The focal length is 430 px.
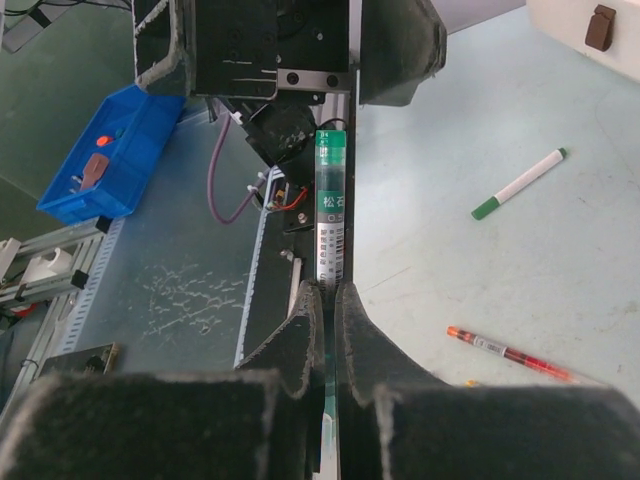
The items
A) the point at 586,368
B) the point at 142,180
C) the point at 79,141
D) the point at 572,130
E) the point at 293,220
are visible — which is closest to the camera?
the point at 586,368

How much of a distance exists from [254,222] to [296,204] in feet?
0.258

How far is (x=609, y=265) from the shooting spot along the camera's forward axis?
388 millimetres

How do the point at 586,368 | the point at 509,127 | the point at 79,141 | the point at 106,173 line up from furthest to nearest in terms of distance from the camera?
the point at 79,141 > the point at 106,173 > the point at 509,127 > the point at 586,368

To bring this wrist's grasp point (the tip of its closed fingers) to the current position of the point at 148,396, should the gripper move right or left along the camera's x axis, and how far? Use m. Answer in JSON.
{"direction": "left", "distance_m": 0.017}

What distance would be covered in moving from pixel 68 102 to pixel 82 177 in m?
0.870

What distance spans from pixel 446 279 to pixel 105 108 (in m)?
0.928

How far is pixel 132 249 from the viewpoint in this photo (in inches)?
30.59

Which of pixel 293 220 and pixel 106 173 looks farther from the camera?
pixel 106 173

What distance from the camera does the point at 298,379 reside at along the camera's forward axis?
0.226ft

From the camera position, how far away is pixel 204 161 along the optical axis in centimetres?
82.4

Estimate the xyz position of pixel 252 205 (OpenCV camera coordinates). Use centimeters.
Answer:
(-10.5, -5.4, 68.1)

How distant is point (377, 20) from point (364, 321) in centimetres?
13.7

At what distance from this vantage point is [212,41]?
0.626 feet

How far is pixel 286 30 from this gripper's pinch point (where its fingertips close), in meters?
0.137

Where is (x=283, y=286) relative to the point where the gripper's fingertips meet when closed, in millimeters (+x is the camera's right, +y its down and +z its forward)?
(-51, 43, 411)

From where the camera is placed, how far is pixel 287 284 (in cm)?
55.9

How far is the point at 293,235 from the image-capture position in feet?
1.978

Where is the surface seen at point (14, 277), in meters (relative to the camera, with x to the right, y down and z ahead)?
(-0.651, 0.080, 0.936)

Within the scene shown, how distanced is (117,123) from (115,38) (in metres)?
0.735

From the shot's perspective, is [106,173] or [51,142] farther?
[51,142]

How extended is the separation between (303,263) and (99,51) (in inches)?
55.97

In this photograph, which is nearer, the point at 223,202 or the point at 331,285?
the point at 331,285

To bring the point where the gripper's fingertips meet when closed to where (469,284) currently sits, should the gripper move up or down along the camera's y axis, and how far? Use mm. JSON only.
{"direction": "down", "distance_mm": 30}

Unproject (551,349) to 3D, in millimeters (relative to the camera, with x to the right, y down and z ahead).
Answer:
(207, 98, 375)

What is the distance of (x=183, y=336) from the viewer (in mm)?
600

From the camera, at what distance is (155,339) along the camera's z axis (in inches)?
24.53
